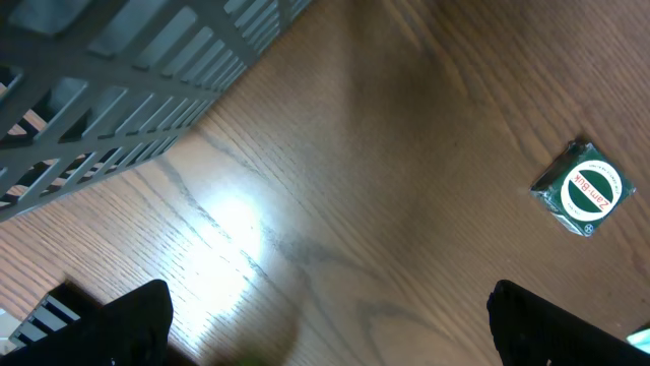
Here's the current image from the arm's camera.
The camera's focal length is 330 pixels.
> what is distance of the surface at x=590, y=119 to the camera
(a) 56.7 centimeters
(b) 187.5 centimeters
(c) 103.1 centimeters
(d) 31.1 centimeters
d
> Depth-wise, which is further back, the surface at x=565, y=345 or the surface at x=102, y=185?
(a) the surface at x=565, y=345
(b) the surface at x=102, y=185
b
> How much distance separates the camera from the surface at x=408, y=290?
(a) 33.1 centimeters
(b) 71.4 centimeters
a
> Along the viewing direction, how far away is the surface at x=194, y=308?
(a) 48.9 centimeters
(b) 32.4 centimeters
b
